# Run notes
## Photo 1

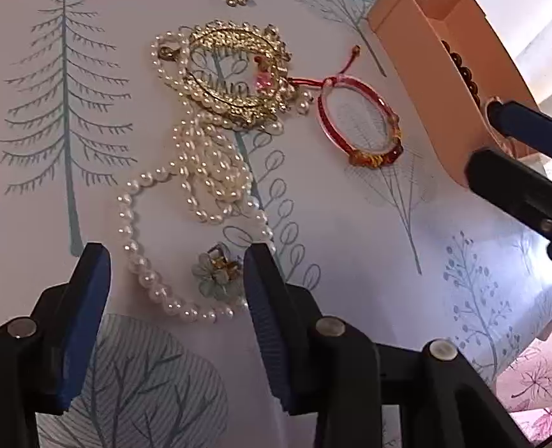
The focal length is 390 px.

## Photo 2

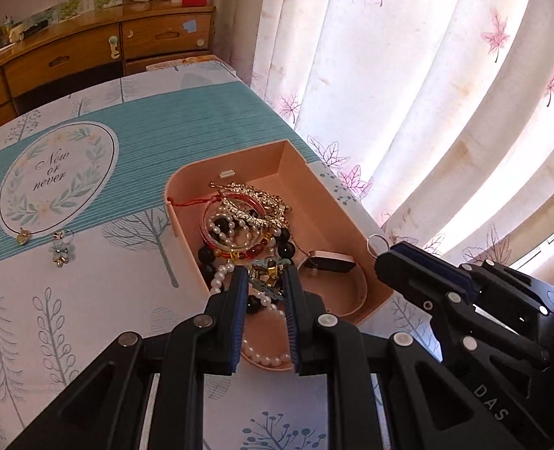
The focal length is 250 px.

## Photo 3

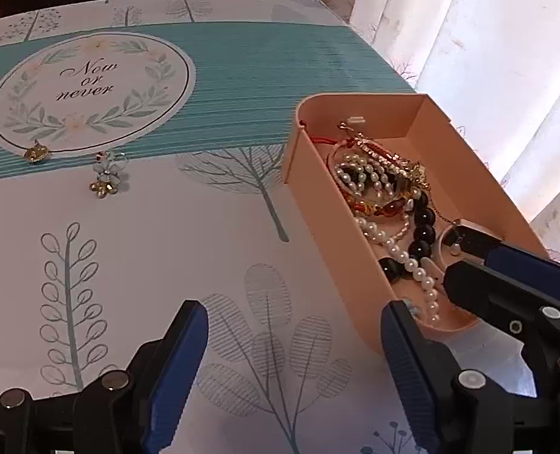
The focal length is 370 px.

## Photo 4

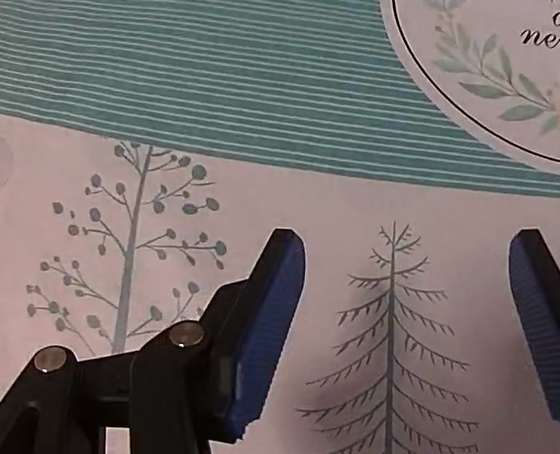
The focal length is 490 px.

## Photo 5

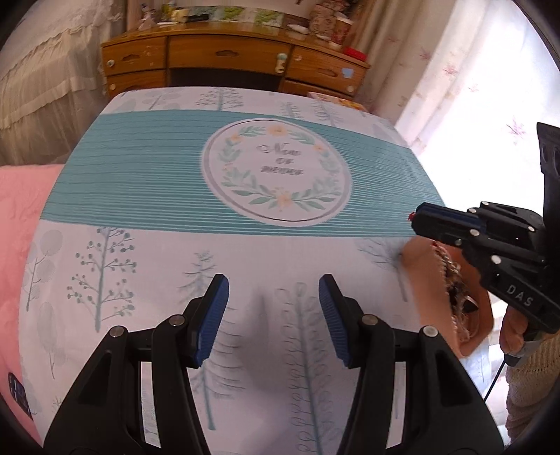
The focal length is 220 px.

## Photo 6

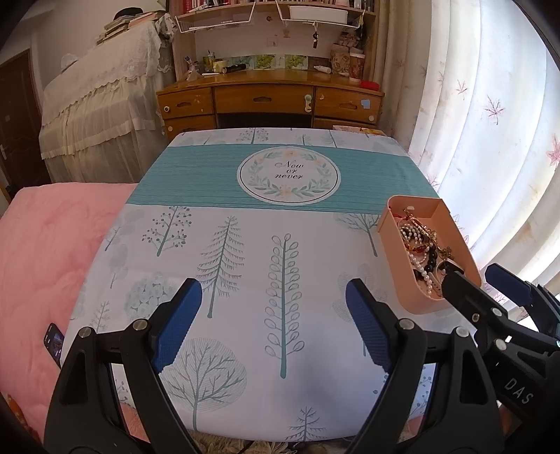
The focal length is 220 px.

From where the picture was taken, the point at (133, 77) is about 0.833 metres away.
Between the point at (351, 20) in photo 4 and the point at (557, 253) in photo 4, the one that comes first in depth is the point at (557, 253) in photo 4.
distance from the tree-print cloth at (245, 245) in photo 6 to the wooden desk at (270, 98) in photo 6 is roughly 0.880 metres
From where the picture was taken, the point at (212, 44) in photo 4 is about 0.219 metres away.
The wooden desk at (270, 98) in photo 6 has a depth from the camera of 0.919 metres.
